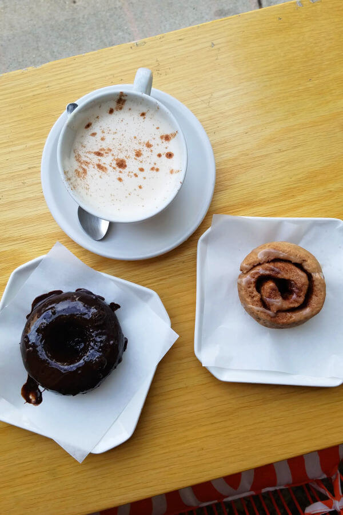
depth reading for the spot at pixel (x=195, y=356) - 545 millimeters
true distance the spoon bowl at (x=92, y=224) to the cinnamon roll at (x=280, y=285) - 179 millimeters
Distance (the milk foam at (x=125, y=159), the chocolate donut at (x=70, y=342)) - 173 millimeters
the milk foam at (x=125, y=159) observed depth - 512 millimeters
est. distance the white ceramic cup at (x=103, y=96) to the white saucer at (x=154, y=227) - 122 millimeters
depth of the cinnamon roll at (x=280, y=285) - 537 millimeters
